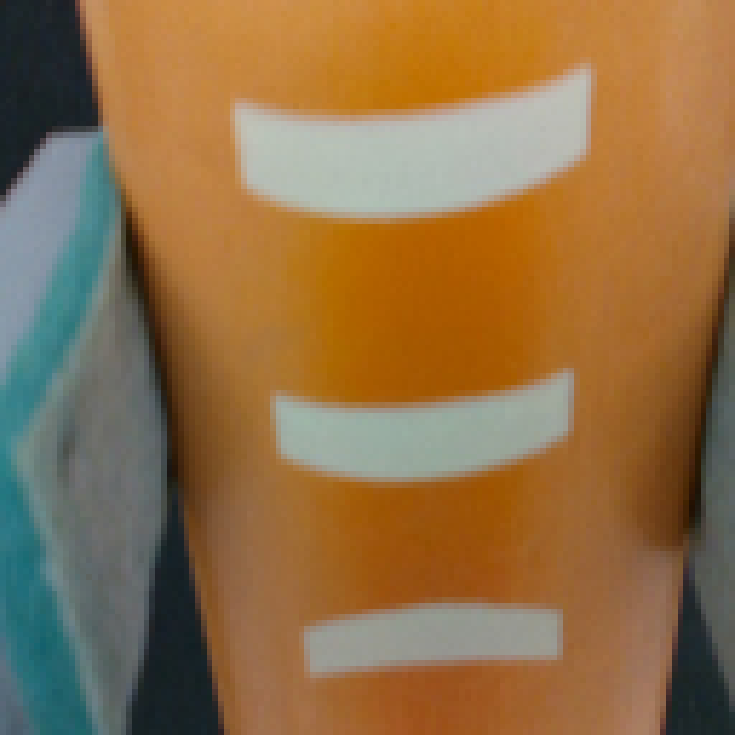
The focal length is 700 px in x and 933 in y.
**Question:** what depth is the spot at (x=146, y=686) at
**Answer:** 22.8 cm

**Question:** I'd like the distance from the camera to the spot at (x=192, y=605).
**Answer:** 21.6 cm

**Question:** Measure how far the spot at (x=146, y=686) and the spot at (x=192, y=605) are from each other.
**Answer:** 3.0 cm

